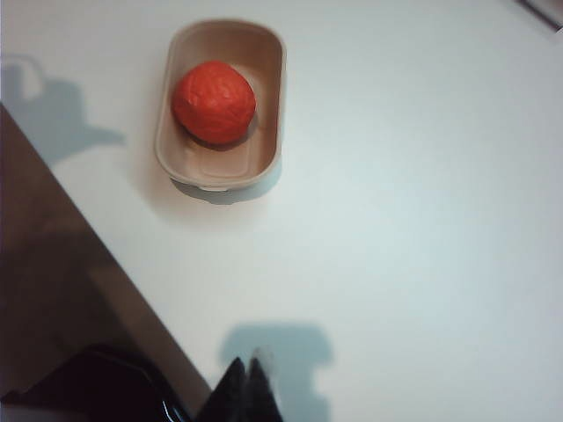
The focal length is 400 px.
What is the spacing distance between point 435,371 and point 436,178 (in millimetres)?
181

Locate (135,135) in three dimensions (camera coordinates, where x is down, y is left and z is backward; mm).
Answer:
(-74, 153, -404)

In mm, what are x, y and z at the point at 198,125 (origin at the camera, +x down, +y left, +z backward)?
(-75, 78, -355)

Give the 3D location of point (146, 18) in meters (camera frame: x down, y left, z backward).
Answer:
(-0.217, 0.159, -0.457)

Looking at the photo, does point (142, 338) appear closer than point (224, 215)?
No

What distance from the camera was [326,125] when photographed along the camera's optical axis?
0.417 m

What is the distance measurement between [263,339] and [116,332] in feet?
2.857

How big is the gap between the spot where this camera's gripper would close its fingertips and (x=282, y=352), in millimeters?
256

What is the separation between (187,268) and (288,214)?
0.105m

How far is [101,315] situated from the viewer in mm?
1082

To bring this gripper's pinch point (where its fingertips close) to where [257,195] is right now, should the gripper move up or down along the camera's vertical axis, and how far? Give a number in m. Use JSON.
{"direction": "up", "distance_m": 0.051}

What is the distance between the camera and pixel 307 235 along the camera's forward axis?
37.5cm

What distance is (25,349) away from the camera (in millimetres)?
1045

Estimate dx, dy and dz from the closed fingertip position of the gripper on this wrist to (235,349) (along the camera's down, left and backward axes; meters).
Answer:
(0.080, 0.034, -0.241)

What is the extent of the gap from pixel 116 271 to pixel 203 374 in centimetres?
12.0

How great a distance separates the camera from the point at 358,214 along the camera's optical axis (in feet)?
1.260

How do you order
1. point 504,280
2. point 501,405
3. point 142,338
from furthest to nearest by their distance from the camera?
point 142,338
point 504,280
point 501,405

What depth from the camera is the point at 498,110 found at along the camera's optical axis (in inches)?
17.01

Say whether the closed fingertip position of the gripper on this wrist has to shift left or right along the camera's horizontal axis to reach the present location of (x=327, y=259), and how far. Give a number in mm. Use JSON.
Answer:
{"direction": "right", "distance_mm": 47}

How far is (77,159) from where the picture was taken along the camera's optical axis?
392mm

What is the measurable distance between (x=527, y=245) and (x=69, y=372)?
0.946m

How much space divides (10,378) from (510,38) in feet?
4.192

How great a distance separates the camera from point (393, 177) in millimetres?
400

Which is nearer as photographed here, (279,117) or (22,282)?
(279,117)

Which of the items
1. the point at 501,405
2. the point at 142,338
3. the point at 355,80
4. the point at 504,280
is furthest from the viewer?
the point at 142,338

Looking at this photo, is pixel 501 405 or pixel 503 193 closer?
pixel 501 405

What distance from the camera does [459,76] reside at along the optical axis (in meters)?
0.445
